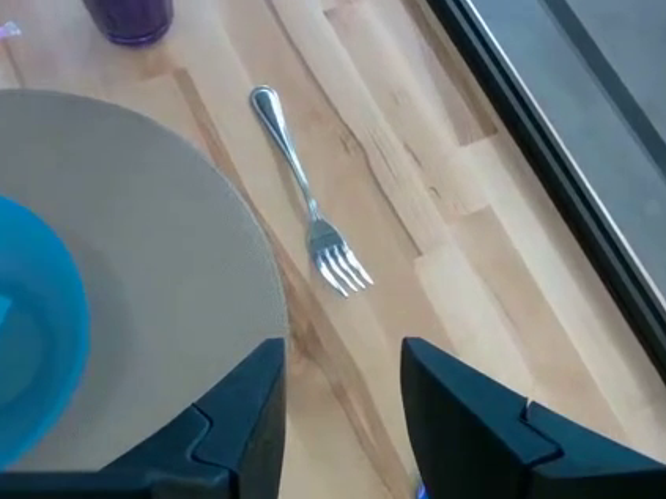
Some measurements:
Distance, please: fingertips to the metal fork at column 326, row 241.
The metal fork at column 326, row 241 lies roughly 27.8 cm from the fingertips.
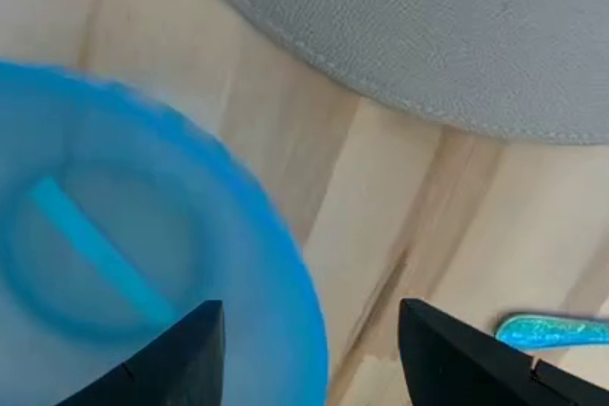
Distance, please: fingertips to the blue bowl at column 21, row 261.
The blue bowl at column 21, row 261 lies roughly 13.7 cm from the fingertips.
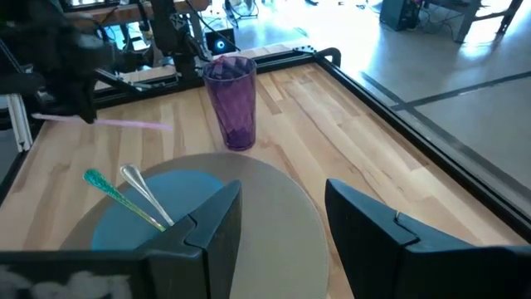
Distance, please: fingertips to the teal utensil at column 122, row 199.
The teal utensil at column 122, row 199 lies roughly 32.4 cm from the fingertips.
